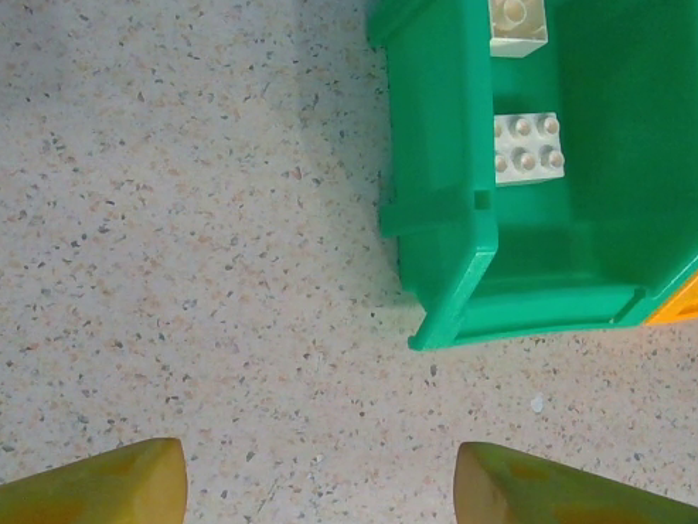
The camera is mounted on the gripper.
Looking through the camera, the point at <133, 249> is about 22.1 centimetres away.
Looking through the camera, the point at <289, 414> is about 24.2 centimetres away.
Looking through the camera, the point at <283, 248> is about 24.5 centimetres away.
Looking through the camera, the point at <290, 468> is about 24.1 centimetres away.
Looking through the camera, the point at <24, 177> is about 20.8 centimetres away.
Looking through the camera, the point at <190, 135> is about 23.2 centimetres away.
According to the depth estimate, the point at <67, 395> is 20.9 centimetres from the camera.
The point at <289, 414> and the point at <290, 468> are 2.4 centimetres apart.
